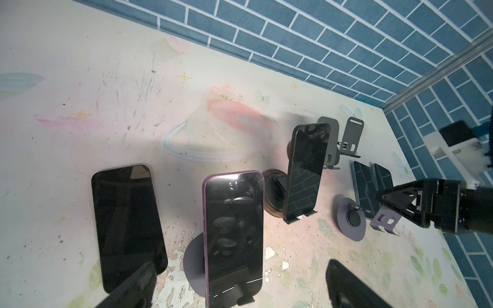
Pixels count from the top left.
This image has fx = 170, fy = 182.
Question: To approach the purple-edged phone at pixel column 234, row 226 from the side facing the black phone at pixel column 125, row 224, do I come in from the right or left, in the camera view?
Answer: left

Question: If this photo were mirrored horizontally, on which side of the gripper would the black phone at pixel column 125, row 224 appear, left or right?
Answer: right

